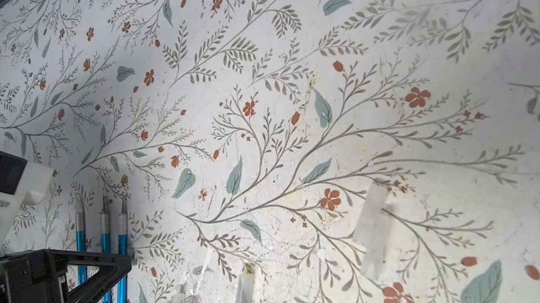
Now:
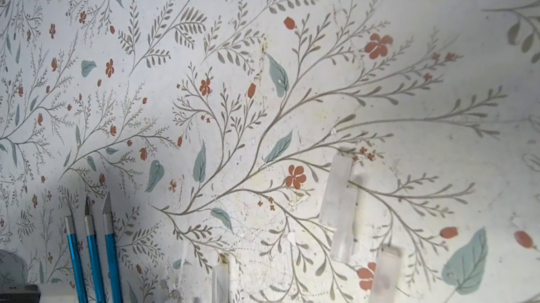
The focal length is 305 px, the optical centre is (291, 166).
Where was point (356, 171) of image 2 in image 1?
[389, 200]
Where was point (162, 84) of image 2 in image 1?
[204, 100]
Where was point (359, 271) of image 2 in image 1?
[384, 289]
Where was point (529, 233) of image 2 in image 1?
[537, 267]
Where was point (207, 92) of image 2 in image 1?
[250, 113]
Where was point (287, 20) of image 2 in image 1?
[336, 63]
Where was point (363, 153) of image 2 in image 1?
[397, 185]
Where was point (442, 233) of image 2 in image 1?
[463, 261]
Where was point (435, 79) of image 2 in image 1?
[465, 131]
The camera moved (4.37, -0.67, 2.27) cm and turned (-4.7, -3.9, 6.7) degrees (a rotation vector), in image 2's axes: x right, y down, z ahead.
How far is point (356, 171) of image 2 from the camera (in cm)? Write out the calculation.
Match in image 1: (389, 200)
Lens distortion: small
With the camera's turn undone = (389, 200) rotated by (4.7, 3.9, -6.7) degrees = (414, 162)
Parallax in x = 414 - 356 = 58 px
Pixels from centre = 414 - 291 = 123 px
Depth = (focal length * move right - pixels from centre * move ahead) / parallax = (305 * 4.37 - 123 * 2.27) / 58 = (1332.85 - 279.21) / 58 = 1053.64 / 58 = 18.2 cm
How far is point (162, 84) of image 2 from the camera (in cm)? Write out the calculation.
Match in image 1: (204, 100)
Lens distortion: small, but non-square pixels can throw off triangulation
Depth ≈ 27.4 cm
